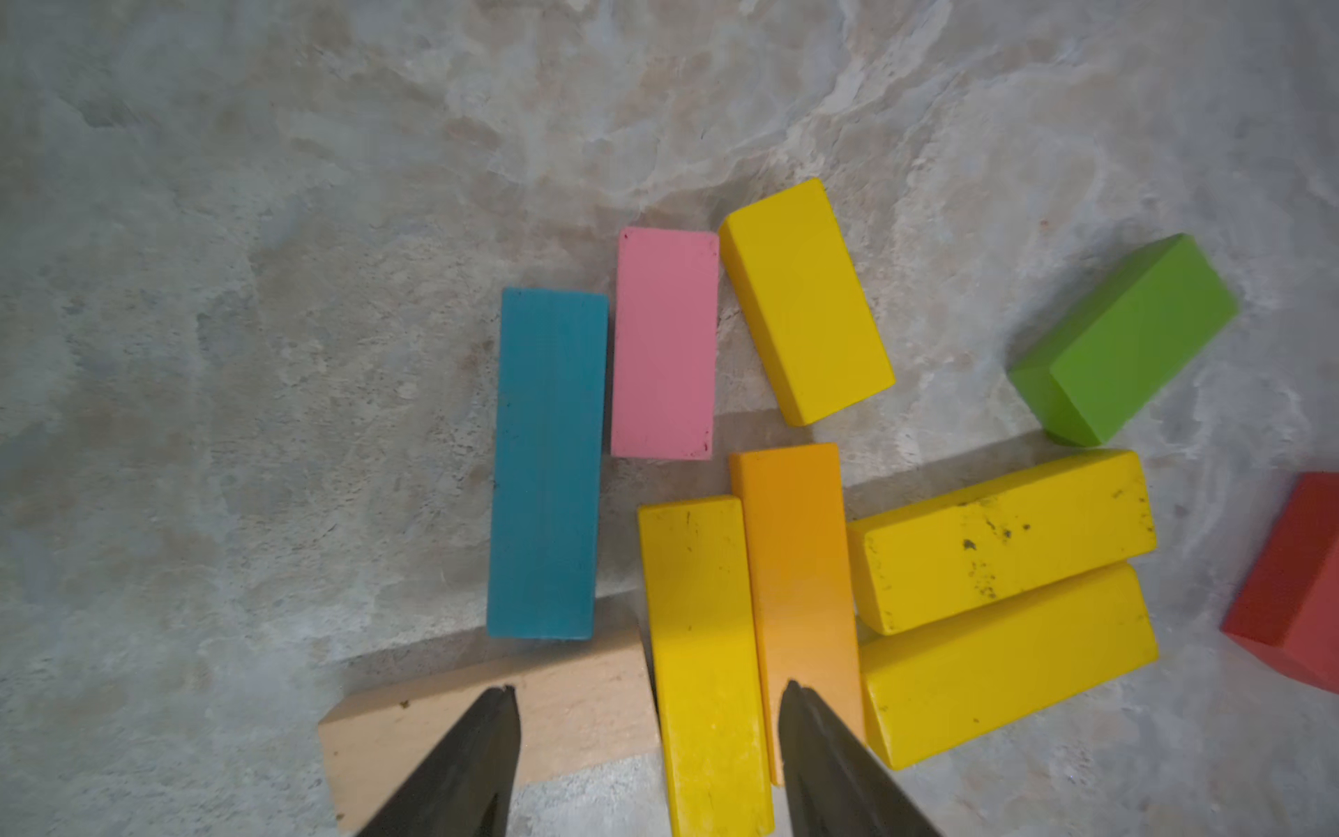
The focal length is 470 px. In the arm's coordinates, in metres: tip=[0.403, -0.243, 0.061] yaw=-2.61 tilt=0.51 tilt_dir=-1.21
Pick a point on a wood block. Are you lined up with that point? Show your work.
Wood block: pixel (572, 707)
Spot straight below the gripper: (639, 639)
Gap right in the picture ≈ -0.018 m
Gap up in the picture ≈ -0.016 m
Picture right, in the arm's axes = (cos(yaw), sin(yaw)) = (cos(-2.61), sin(-2.61)) = (-0.862, -0.507)
Picture up, in the arm's axes = (-sin(yaw), cos(yaw)) = (0.507, -0.862)
Move = gap right × picture right + gap up × picture up = -0.018 × (-0.862, -0.507) + (-0.016) × (0.507, -0.862) = (0.007, 0.023) m
Goal = tip + move = (0.403, -0.243) + (0.007, 0.023) = (0.410, -0.220) m
Distance to move = √(0.007² + 0.023²) = 0.024 m
Lined up (within 0.02 m)? 0.024 ≥ 0.02, so no
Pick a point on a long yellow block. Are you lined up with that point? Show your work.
Long yellow block: pixel (699, 651)
Spot straight below the gripper: (639, 639)
Gap right in the picture ≈ 0.017 m
Gap up in the picture ≈ -0.003 m
Picture right, in the arm's axes = (cos(yaw), sin(yaw)) = (cos(-2.61), sin(-2.61)) = (-0.862, -0.507)
Picture up, in the arm's axes = (-sin(yaw), cos(yaw)) = (0.507, -0.862)
Move = gap right × picture right + gap up × picture up = 0.017 × (-0.862, -0.507) + (-0.003) × (0.507, -0.862) = (-0.016, -0.006) m
Goal = tip + move = (0.403, -0.243) + (-0.016, -0.006) = (0.387, -0.249) m
Distance to move = √((-0.016)² + (-0.006)²) = 0.017 m
Lined up (within 0.02 m)? 0.017 < 0.02, so yes
